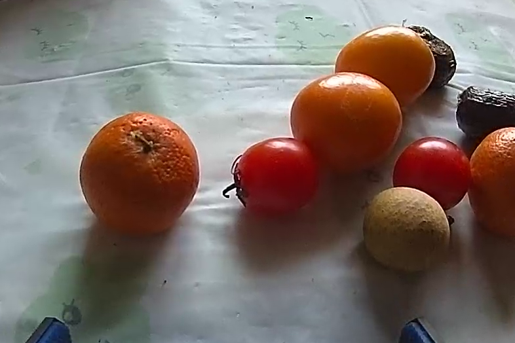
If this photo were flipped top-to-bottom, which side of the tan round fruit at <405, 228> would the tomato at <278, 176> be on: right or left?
Left
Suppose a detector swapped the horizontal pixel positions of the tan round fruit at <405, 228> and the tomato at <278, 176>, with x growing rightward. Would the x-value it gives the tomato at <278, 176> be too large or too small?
Too large
